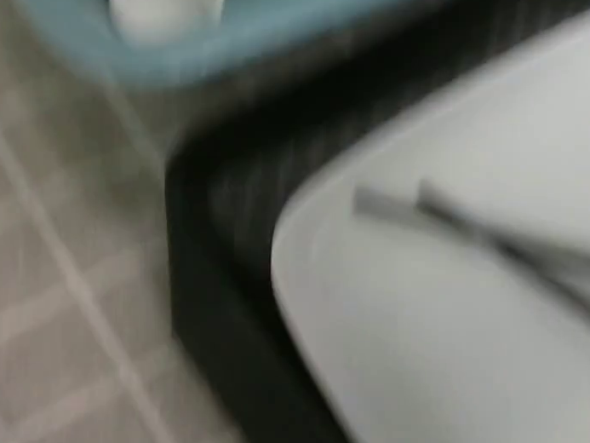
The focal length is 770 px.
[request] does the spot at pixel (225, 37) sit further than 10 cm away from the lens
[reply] yes
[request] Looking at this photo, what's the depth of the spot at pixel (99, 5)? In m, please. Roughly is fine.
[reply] 0.22 m
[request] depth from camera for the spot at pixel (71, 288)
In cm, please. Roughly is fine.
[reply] 28 cm
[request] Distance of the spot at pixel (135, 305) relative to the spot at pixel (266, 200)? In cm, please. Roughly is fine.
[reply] 6 cm
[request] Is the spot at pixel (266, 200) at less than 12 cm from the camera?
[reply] no
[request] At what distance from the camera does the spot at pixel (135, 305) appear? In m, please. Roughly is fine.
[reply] 0.28 m
